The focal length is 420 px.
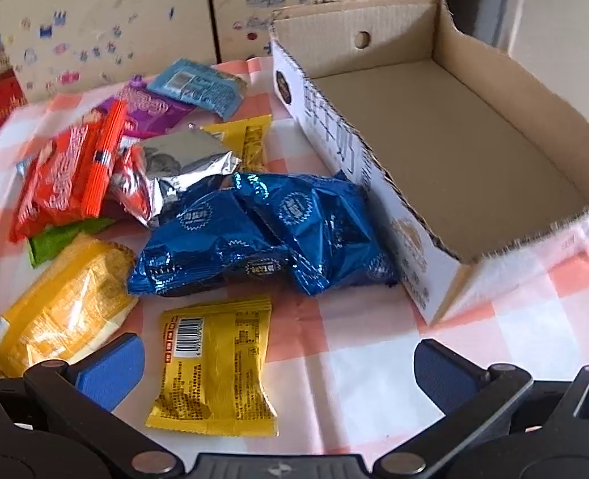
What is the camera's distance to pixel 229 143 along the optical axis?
1.062 feet

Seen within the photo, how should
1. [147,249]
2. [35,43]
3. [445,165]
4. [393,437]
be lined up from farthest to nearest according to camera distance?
[35,43] → [445,165] → [147,249] → [393,437]

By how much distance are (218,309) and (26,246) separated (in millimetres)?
176

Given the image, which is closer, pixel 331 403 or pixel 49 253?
pixel 331 403

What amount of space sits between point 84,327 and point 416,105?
0.33 metres

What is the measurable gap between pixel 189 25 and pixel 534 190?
0.40 meters

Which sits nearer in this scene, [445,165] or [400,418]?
[400,418]

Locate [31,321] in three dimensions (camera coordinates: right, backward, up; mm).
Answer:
(-142, -193, -45)

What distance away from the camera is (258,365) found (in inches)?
8.45

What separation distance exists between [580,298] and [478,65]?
244mm

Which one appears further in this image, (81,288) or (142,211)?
(142,211)

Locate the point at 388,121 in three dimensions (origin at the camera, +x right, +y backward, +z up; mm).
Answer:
(83, -355, 104)

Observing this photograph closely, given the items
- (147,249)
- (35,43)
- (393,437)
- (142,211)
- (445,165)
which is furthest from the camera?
(35,43)

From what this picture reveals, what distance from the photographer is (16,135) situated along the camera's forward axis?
1.298 ft

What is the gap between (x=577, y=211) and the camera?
28.2 centimetres

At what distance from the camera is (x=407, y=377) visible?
22.2cm

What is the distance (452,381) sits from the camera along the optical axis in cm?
10.3

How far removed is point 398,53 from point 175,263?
330mm

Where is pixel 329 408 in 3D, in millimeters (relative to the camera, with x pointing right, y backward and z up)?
(19, -213, -91)

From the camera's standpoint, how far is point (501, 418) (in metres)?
0.07

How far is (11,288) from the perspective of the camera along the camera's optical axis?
0.861 ft

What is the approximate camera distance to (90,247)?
0.780ft

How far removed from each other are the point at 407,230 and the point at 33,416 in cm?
19.6
